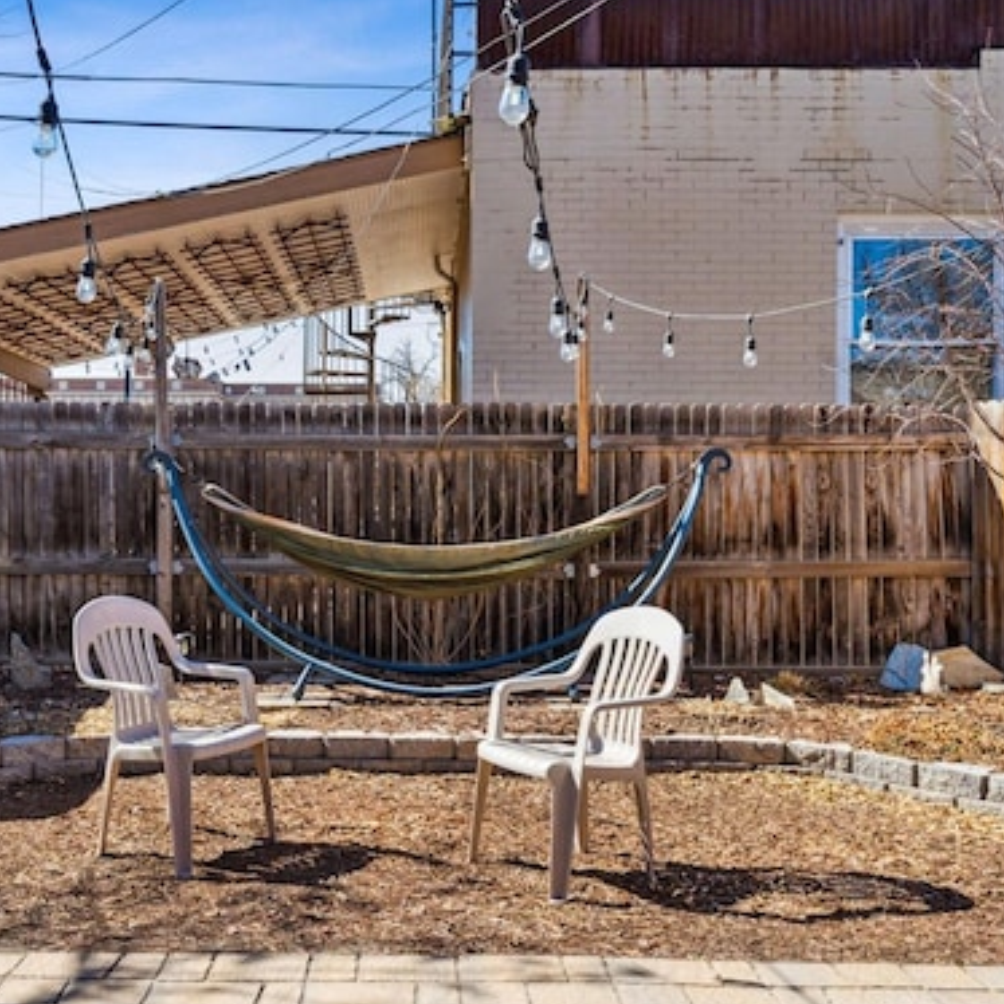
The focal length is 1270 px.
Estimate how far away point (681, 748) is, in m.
5.047
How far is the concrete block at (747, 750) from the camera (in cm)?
503.9
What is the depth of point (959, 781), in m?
4.461
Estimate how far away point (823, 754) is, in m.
4.941
